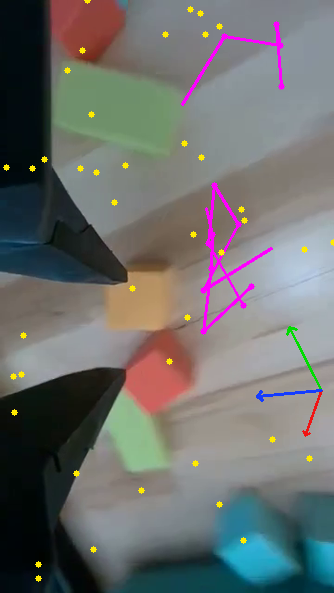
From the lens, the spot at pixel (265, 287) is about 163 mm away.
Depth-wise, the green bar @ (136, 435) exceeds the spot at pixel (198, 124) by 31 mm.
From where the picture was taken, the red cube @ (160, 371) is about 153 mm away.
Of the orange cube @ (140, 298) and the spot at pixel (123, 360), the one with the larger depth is the spot at pixel (123, 360).
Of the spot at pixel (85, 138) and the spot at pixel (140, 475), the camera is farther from the spot at pixel (140, 475).
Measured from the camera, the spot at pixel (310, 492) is 184 mm away.
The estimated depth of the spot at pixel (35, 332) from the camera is 198 mm.
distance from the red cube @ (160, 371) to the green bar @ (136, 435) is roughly 56 mm
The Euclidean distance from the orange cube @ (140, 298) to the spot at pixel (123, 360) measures 60 mm.
